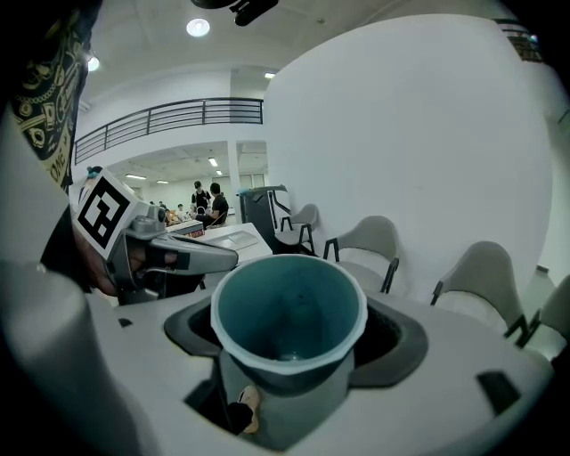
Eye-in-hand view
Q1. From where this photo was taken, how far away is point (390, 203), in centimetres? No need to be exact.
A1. About 79 centimetres.

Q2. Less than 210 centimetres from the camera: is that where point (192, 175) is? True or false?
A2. false

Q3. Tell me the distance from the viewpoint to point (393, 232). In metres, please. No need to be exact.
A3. The camera is 0.77 metres from point (393, 232).

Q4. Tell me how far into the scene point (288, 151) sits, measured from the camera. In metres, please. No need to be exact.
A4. Close to 2.06 metres.

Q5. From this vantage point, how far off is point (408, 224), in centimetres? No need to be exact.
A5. Roughly 69 centimetres from the viewpoint.

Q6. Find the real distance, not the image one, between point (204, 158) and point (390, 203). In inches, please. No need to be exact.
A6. Roughly 207 inches in a straight line.

